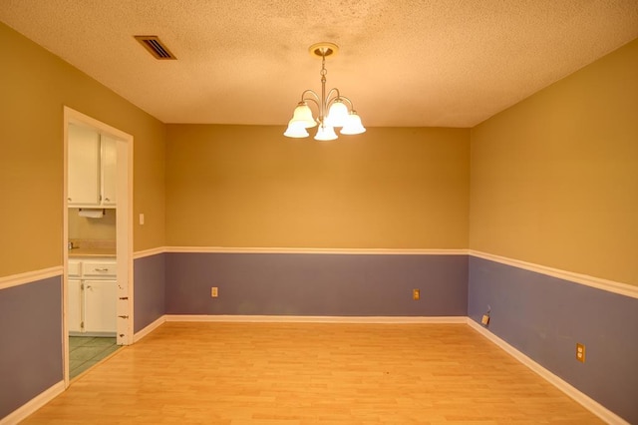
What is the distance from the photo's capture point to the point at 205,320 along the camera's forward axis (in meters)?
4.14

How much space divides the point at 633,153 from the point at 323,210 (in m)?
2.89

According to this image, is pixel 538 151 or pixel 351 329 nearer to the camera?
pixel 538 151

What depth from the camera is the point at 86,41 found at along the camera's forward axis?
7.15ft

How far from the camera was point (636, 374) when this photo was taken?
205 centimetres

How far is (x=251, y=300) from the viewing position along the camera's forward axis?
4156mm

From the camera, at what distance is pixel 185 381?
8.73 ft

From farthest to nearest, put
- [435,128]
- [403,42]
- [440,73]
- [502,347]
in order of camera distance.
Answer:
[435,128] → [502,347] → [440,73] → [403,42]

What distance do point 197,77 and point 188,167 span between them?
1671mm

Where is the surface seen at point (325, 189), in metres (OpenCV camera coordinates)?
(0.08, -0.30, 4.19)

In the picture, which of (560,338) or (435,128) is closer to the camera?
(560,338)

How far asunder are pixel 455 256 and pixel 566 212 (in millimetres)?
1693

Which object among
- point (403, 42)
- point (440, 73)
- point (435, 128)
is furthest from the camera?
point (435, 128)

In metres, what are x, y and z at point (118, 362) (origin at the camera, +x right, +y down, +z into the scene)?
(-1.85, 1.38, 3.00)

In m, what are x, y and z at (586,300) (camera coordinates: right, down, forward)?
(1.98, 0.65, 2.41)

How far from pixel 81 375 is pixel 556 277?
4042mm

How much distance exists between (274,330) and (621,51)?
3901mm

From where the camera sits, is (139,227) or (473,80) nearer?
(473,80)

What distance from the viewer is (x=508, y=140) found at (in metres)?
3.41

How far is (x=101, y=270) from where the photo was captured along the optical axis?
3.49 metres

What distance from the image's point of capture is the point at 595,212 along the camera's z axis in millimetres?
2354

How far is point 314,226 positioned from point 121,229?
2142 millimetres

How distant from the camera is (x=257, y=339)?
355 centimetres
